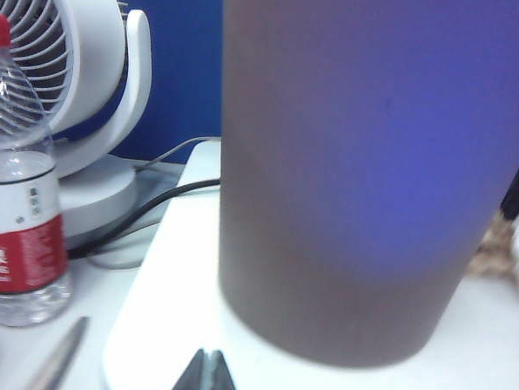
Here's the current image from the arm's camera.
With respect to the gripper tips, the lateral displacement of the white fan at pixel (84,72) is 13.3 centimetres left.
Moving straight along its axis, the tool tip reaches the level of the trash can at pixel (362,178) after 10.6 centimetres.
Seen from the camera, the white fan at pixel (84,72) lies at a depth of 34.2 centimetres.
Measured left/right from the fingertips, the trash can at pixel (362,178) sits 6.3 centimetres right.
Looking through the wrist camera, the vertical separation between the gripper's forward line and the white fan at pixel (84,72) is 0.6 centimetres up.
